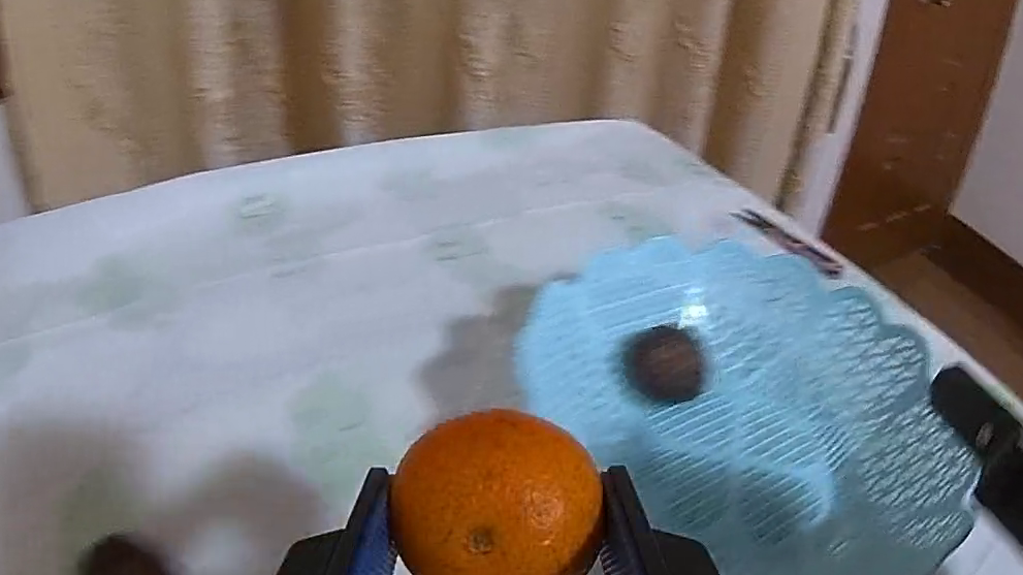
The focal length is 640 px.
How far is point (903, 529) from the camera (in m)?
0.22
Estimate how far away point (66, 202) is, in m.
0.56
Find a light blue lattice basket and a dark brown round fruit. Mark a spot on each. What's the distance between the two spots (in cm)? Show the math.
Light blue lattice basket: at (845, 457), depth ~ 27.9 cm
Dark brown round fruit: at (665, 361), depth ~ 29.7 cm
Offset in the image plane ~ 10.6 cm
Depth offset = 29.7 - 27.9 = 1.8 cm
Total distance = sqrt(offset in the image plane**2 + depth offset**2) = sqrt(10.6**2 + 1.8**2) = 10.8 cm
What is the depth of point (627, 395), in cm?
30.3
